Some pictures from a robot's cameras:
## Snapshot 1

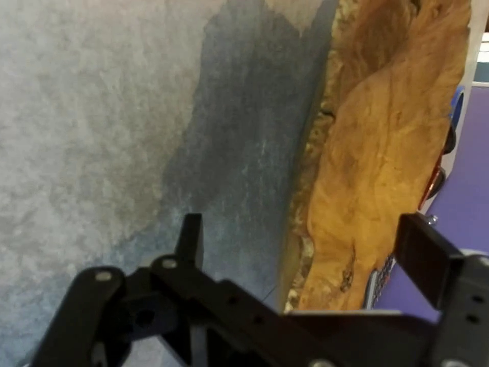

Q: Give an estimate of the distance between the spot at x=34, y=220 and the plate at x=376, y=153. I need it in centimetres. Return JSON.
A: {"result_cm": 25.4}
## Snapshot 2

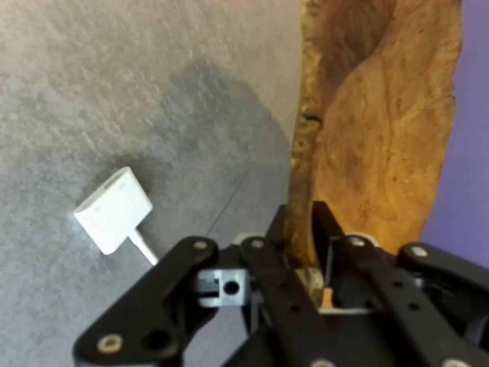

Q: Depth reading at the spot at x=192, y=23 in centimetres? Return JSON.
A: {"result_cm": 24.1}
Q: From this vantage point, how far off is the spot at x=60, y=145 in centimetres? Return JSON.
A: {"result_cm": 16.2}
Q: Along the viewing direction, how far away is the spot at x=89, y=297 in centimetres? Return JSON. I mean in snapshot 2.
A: {"result_cm": 17.2}
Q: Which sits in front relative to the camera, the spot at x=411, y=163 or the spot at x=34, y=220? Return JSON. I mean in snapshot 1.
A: {"result": "spot at x=34, y=220"}
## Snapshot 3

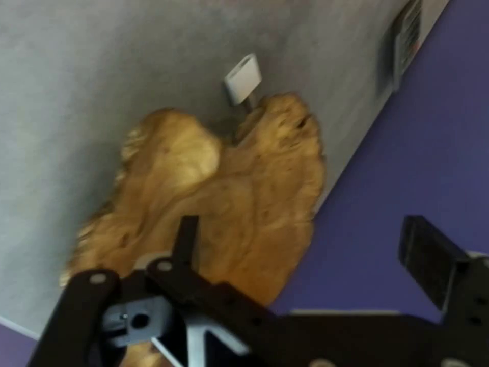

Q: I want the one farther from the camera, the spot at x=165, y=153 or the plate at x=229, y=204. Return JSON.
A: {"result": "plate at x=229, y=204"}
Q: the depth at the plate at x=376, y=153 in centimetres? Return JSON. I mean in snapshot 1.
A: {"result_cm": 29.6}
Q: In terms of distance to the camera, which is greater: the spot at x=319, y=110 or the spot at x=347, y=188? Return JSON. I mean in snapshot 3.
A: {"result": "spot at x=347, y=188"}
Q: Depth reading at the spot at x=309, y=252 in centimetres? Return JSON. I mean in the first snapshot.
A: {"result_cm": 20.2}
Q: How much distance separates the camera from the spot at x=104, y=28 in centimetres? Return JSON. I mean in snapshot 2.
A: {"result_cm": 18.3}
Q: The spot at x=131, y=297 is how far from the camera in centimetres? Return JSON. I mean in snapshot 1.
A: {"result_cm": 10.9}
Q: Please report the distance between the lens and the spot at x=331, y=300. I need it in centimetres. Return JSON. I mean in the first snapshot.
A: {"result_cm": 22.8}
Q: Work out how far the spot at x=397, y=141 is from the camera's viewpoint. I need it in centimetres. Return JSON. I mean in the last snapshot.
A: {"result_cm": 62.7}
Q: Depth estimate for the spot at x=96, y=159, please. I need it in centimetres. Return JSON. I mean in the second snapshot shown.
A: {"result_cm": 17.7}
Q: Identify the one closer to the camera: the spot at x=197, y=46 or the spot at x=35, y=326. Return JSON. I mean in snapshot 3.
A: {"result": "spot at x=35, y=326"}
